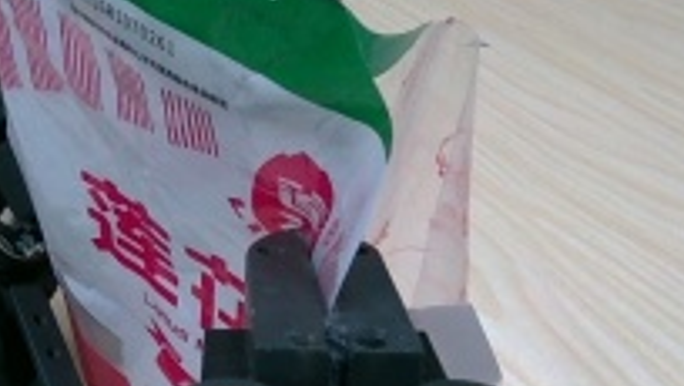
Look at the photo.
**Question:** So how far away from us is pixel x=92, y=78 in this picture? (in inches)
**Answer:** The camera is 4.8 inches from pixel x=92, y=78.

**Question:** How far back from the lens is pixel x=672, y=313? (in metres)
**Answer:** It's roughly 0.300 metres from the lens.

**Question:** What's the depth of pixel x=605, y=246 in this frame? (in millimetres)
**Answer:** That's 331 millimetres.

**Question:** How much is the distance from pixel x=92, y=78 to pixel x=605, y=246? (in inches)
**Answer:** Estimated: 10.4 inches.

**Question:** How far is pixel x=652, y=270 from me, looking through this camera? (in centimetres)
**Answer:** Somewhere near 31.9 centimetres.

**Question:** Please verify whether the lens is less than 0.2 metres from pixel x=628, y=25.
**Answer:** no

